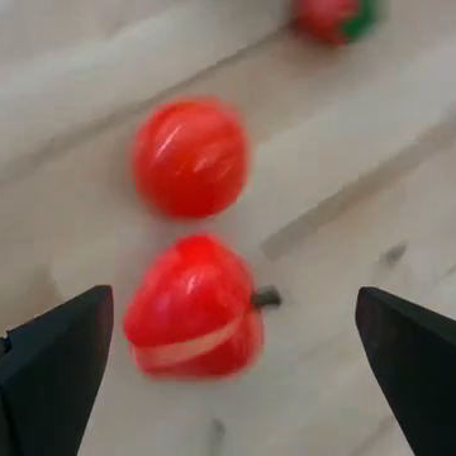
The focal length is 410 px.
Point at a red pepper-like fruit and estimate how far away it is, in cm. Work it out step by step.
Location: (195, 322)
Endpoints: (173, 243), (205, 377)
Span in the image = sqrt((205 - 173)**2 + (377 - 243)**2) = 138 px
Physical span ~ 5.5 cm
Depth = focal length * physical span / span in the image = 410 * 5.5 / 138 = 16.3 cm
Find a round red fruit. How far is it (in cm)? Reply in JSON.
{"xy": [189, 157], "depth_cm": 16.6}
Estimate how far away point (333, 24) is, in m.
0.21
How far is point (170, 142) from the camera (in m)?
0.17
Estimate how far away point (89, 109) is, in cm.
20.6
